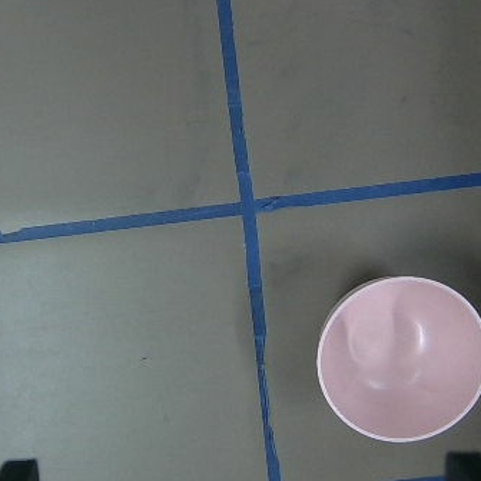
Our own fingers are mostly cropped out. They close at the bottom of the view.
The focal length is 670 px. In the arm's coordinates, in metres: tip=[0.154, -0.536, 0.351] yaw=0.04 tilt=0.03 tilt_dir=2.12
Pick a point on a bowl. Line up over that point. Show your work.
Bowl: pixel (404, 352)
Spot straight below the gripper: (215, 271)
Error right in the picture ≈ 0.144 m
Error up in the picture ≈ -0.068 m
Picture right, in the arm's axes = (cos(yaw), sin(yaw)) = (cos(0.04), sin(0.04)) = (0.999, 0.040)
Picture up, in the arm's axes = (-sin(yaw), cos(yaw)) = (-0.040, 0.999)
Move = error right * picture right + error up * picture up = 0.144 * (0.999, 0.040) + (-0.068) * (-0.040, 0.999) = (0.147, -0.062) m
Target = tip + move = (0.154, -0.536) + (0.147, -0.062) = (0.301, -0.598) m
Distance to move = sqrt(0.147^2 + (-0.062)^2) = 0.160 m
Lined up before moving (within 0.02 m)? 0.160 >= 0.02, so no
